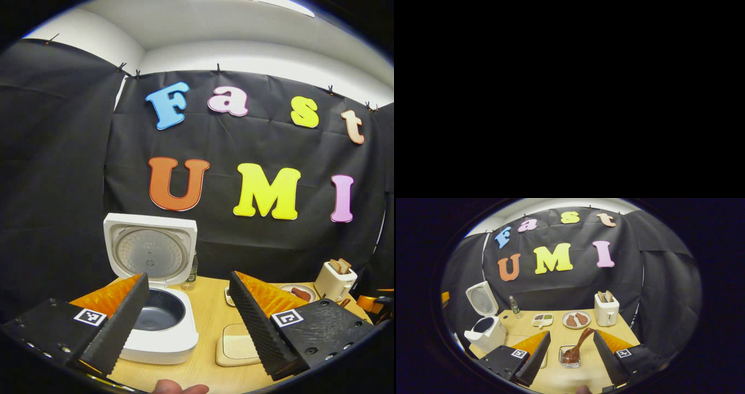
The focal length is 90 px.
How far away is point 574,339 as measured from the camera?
0.429 meters

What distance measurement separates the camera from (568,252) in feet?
2.296

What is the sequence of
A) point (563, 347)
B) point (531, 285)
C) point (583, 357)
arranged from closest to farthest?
point (583, 357) → point (563, 347) → point (531, 285)

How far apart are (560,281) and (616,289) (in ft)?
1.761

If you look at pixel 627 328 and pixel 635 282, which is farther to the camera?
pixel 635 282

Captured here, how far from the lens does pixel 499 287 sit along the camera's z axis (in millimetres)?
774

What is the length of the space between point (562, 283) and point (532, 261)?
395mm

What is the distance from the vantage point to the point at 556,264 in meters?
0.738

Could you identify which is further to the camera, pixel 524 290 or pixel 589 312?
pixel 524 290

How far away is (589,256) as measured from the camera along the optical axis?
69.6cm

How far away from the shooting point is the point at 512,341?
391 millimetres

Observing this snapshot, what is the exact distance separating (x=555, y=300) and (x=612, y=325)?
0.555 metres

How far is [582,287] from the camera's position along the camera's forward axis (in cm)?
77.7

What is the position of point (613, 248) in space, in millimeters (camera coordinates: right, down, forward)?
(409, -537, 639)

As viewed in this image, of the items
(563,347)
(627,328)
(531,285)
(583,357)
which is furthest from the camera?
(531,285)

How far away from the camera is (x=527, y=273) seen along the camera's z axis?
749mm

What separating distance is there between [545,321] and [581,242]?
2.751 ft

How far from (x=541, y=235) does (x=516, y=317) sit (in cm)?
92.7

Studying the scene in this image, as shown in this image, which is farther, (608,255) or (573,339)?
(608,255)

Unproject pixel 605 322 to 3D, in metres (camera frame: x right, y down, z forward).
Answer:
(0.209, 0.169, 0.478)

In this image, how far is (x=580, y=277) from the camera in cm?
75.1

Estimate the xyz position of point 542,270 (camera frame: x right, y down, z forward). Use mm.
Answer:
(-258, -281, 755)

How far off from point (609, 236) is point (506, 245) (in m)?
1.126
